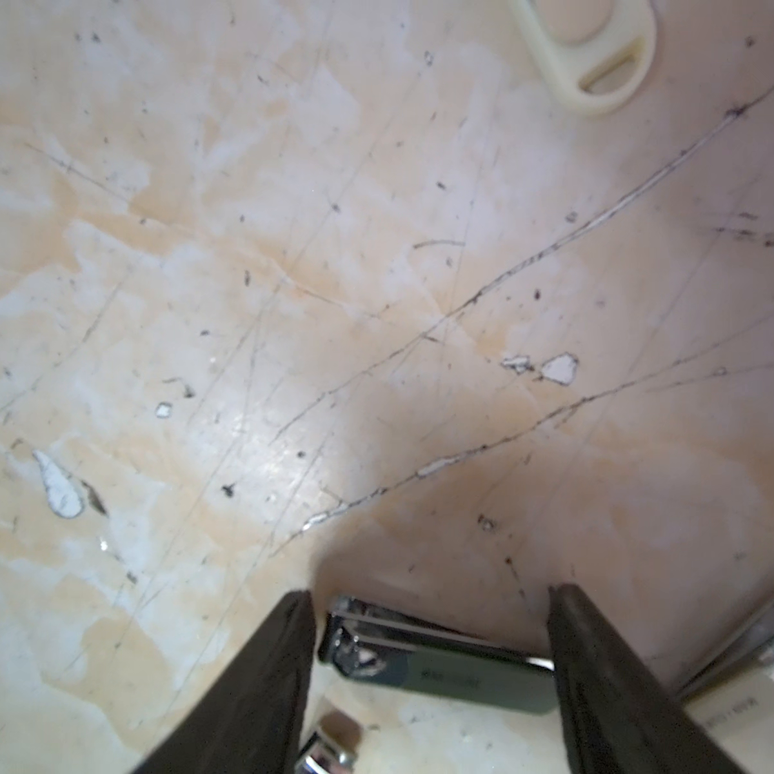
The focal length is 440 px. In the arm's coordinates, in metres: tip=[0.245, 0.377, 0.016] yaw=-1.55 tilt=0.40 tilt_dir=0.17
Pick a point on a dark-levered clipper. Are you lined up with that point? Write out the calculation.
Dark-levered clipper: pixel (440, 660)
Where the gripper would land: (425, 626)
Offset right in the image ≈ 0.004 m
Offset up in the image ≈ -0.006 m
Image right, in the arm's axes = (cos(yaw), sin(yaw)) = (cos(-1.55), sin(-1.55)) = (0.021, -1.000)
Image up, in the arm's axes = (-sin(yaw), cos(yaw)) = (1.000, 0.021)
Move = offset right × image right + offset up × image up = 0.004 × (0.021, -1.000) + (-0.006) × (1.000, 0.021) = (-0.006, -0.004) m
Target = tip + move = (0.245, 0.377) + (-0.006, -0.004) = (0.239, 0.373) m
Distance to move = √((-0.006)² + (-0.004)²) = 0.007 m
Lined up (within 0.02 m)? 0.007 < 0.02, so yes
